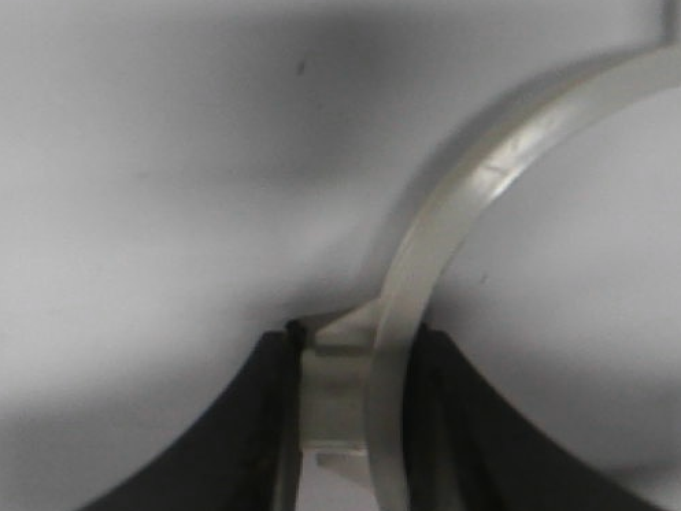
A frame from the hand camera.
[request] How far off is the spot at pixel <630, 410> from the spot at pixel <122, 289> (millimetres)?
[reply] 103 millimetres
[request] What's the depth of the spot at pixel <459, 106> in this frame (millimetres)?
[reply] 124 millimetres
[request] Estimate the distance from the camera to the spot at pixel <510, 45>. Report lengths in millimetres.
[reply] 122 millimetres
